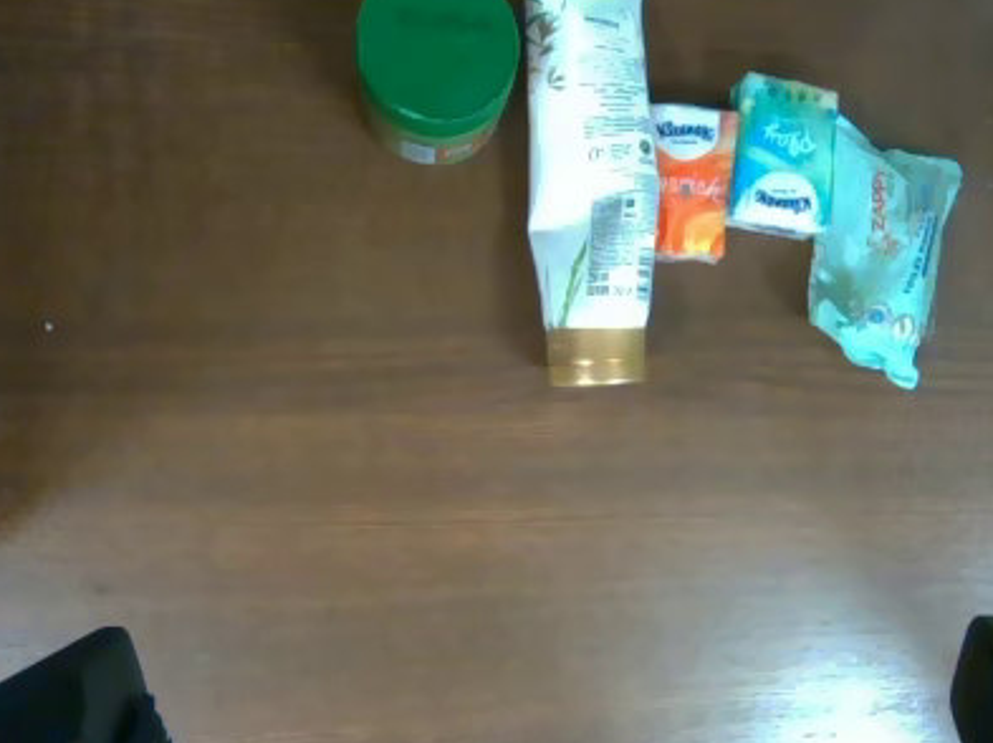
the round container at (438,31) side relative to gripper (left/right):
left
the round container forward distance from tips along the gripper's axis:
0.285 m
left/right shift for the packet at (875,251):
0.160 m to the right
lens-to-packet at (875,251) distance:
0.411 m
Cam view up-or-down from the gripper's centerline for the round container:
up
